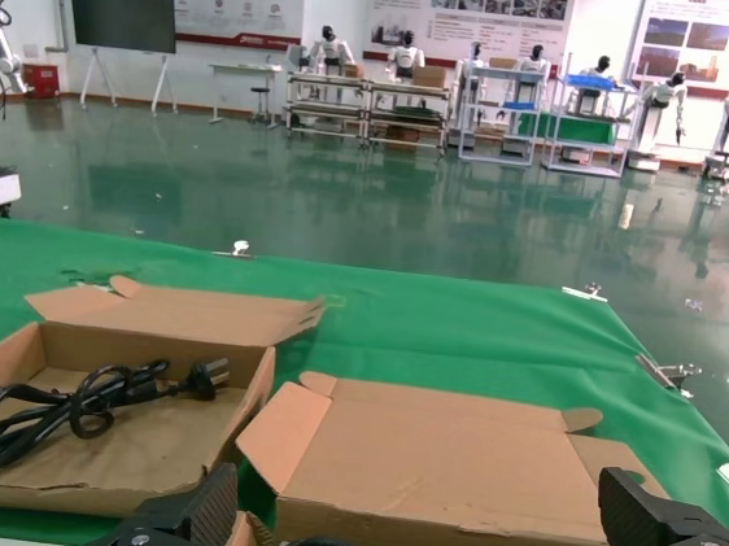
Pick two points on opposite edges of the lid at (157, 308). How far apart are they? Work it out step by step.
Actual size ≈ 31.5 cm
Opposite edges: (33, 294), (314, 326)
Apparent size = √((314 - 33)² + (326 - 294)²) = 283 px
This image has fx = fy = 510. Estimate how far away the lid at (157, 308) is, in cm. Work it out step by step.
Distance = focal length × actual size / apparent size = 510 × 31.5 / 283 = 56.8 cm
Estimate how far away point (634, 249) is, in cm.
387.6
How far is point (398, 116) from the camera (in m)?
6.156
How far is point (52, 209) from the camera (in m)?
3.256
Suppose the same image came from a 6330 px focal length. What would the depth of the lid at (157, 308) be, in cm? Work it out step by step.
Distance = focal length × actual size / apparent size = 6330 × 31.5 / 283 = 704.6 cm
